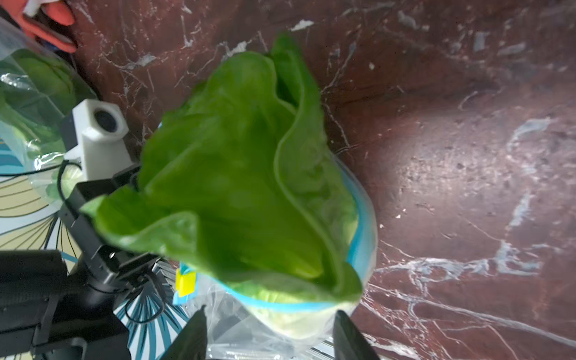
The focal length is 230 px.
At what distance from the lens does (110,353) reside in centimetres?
19.1

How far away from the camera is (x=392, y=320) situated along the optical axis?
0.725 ft

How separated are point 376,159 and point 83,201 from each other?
199 millimetres

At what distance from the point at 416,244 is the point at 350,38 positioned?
13.3 cm

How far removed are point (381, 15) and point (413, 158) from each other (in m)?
0.074

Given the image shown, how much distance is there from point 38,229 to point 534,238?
669 millimetres

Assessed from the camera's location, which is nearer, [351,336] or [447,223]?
[351,336]

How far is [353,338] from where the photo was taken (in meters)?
0.077

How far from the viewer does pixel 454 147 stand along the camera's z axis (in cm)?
13.5

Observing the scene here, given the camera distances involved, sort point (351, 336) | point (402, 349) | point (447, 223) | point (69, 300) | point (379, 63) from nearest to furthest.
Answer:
1. point (351, 336)
2. point (379, 63)
3. point (447, 223)
4. point (69, 300)
5. point (402, 349)

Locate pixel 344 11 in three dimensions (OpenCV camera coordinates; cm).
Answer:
(2.9, -8.3, 13.1)

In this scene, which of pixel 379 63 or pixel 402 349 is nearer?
pixel 379 63

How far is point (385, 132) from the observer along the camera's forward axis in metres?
0.149

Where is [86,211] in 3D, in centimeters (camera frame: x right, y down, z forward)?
(-13.8, 2.0, 14.8)

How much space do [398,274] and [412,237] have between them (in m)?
0.038

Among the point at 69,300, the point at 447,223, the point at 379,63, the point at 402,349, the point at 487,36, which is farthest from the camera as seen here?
the point at 402,349

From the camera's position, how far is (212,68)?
0.194m

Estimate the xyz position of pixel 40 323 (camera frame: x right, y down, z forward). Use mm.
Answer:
(-194, 105, 164)

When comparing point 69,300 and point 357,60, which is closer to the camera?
point 357,60

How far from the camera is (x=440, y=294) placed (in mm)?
182

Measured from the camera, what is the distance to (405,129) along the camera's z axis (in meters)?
0.143

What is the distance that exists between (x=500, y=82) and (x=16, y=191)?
0.655 meters

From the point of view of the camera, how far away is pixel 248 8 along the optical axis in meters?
0.156
